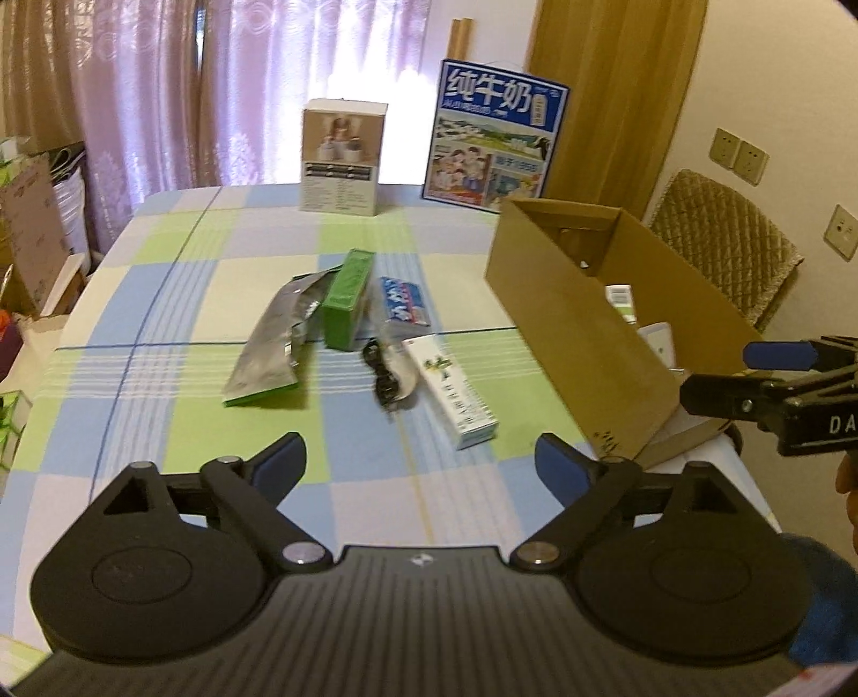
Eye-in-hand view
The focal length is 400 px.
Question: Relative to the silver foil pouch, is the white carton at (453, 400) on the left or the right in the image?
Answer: Right

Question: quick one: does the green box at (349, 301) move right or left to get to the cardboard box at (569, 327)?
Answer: Right

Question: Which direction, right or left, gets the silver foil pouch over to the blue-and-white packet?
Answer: Right

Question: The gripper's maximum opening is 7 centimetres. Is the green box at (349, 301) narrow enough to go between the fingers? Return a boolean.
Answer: True

